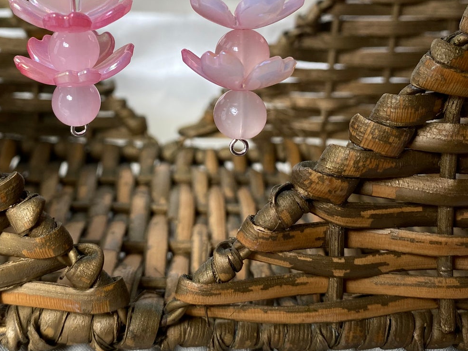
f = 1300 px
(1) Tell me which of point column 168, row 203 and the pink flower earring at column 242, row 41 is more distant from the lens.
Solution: Point column 168, row 203
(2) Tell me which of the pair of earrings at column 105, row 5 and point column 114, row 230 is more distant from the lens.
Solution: Point column 114, row 230
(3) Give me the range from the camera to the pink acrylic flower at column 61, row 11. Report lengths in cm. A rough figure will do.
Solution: About 23 cm
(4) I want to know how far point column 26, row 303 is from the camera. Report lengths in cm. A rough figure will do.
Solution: About 23 cm
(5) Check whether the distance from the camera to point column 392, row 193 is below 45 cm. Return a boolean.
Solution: True
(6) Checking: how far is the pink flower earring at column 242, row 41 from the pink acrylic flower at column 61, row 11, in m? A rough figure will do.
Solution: About 0.03 m
